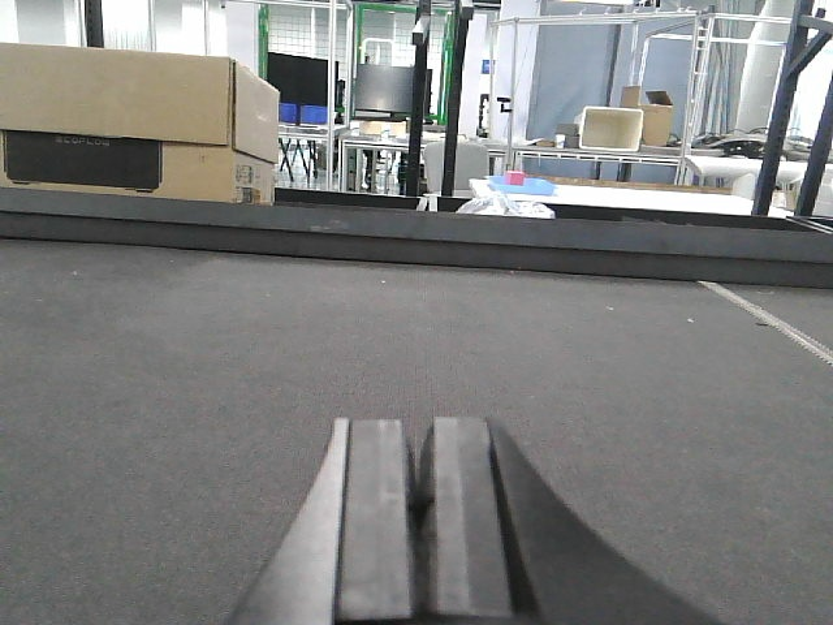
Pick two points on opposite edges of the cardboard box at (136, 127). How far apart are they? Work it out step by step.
Physical size ~ 20.7 cm
Endpoints: (132, 193), (142, 52)
Apparent size = sqrt((142 - 132)**2 + (193 - 52)**2) = 141 px
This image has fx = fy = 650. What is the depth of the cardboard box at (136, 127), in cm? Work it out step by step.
Distance = focal length * physical size / apparent size = 650 * 20.7 / 141 = 95.4 cm
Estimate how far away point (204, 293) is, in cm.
78.8
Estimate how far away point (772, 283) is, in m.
0.990
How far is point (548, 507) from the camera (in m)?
0.094
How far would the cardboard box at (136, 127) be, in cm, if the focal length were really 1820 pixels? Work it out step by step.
Distance = focal length * physical size / apparent size = 1820 * 20.7 / 141 = 267.2 cm
